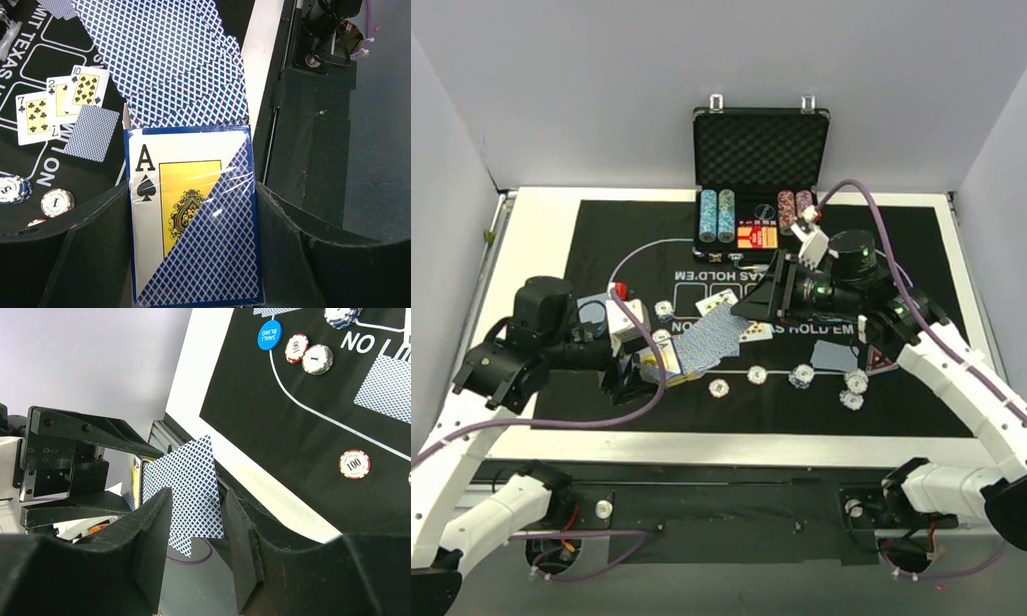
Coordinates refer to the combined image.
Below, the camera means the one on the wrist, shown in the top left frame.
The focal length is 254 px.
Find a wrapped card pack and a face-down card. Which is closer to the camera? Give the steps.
Wrapped card pack: at (192, 218), depth ~ 12.4 cm
Face-down card: at (92, 132), depth ~ 40.1 cm
Depths: 12.4 < 40.1
Closer to the camera: wrapped card pack
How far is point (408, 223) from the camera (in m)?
0.412
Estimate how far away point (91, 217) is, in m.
0.083
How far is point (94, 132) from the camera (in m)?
0.401
